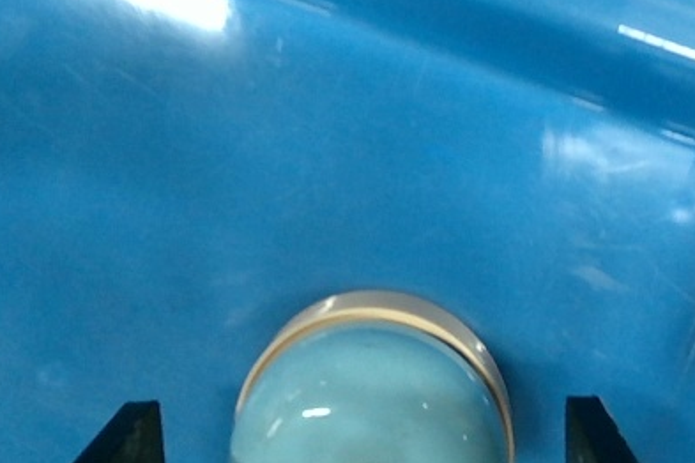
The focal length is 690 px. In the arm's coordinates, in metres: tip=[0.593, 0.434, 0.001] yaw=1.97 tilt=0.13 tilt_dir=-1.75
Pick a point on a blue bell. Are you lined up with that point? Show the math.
Blue bell: at (372, 433)
Spot straight below the gripper: (364, 410)
Offset right in the image ≈ 0.007 m
Offset up in the image ≈ 0.010 m (measured in the arm's xy plane; from this camera angle, the point appears below the landing spot)
Image right, in the arm's axes = (cos(yaw), sin(yaw)) = (cos(1.97), sin(1.97)) = (-0.389, 0.921)
Image up, in the arm's axes = (-sin(yaw), cos(yaw)) = (-0.921, -0.389)
Move = offset right * image right + offset up * image up = 0.007 * (-0.389, 0.921) + 0.010 * (-0.921, -0.389) = (-0.012, 0.003) m
New position = tip + move = (0.593, 0.434) + (-0.012, 0.003) = (0.581, 0.437) m
Length of the move = sqrt((-0.012)^2 + 0.003^2) = 0.012 m
Lined up (within 0.02 m)? 0.012 < 0.02, so yes
